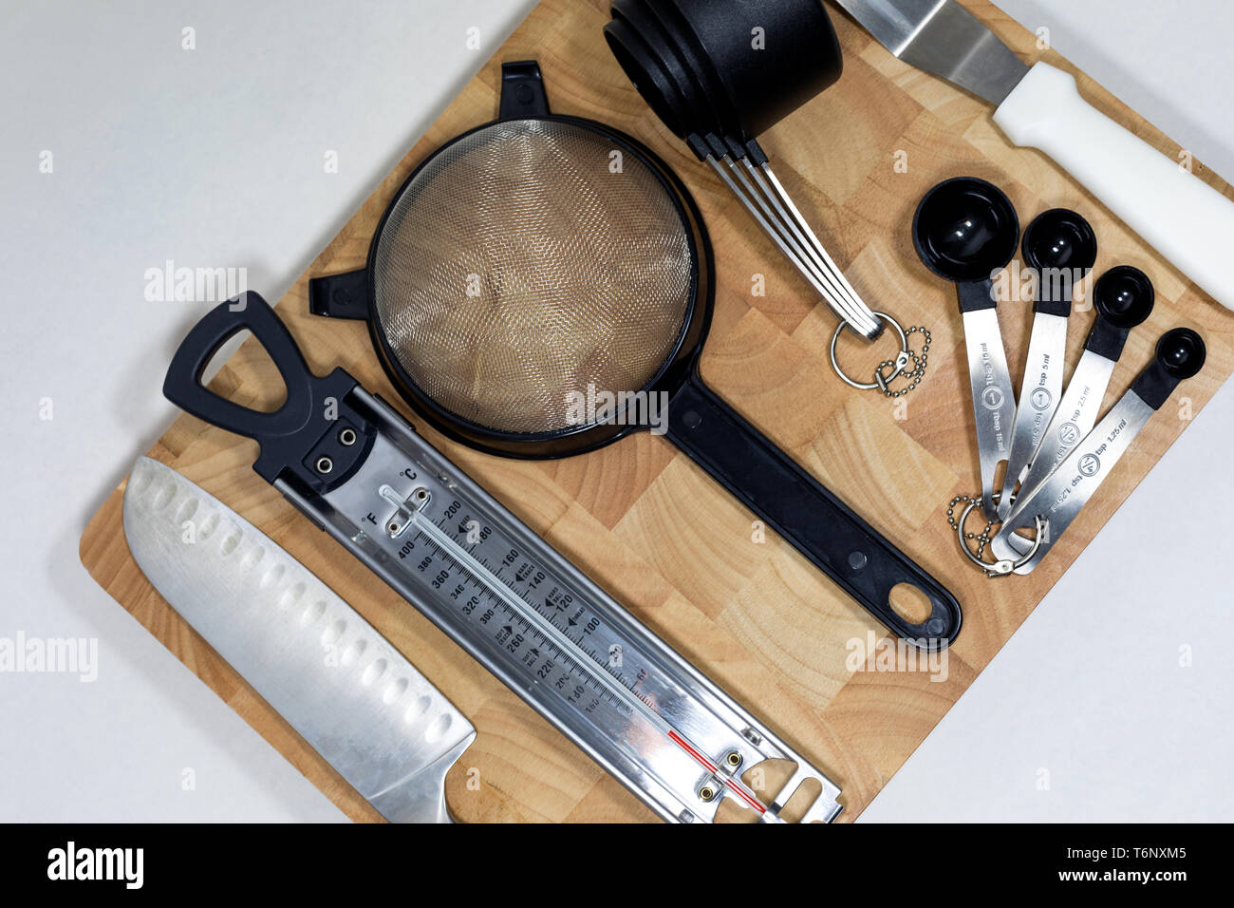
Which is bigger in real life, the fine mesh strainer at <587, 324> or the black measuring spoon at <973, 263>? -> the fine mesh strainer
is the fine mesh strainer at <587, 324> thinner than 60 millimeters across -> no
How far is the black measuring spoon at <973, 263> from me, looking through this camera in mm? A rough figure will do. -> 541 millimeters
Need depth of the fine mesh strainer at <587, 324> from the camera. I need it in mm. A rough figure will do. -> 529 millimeters
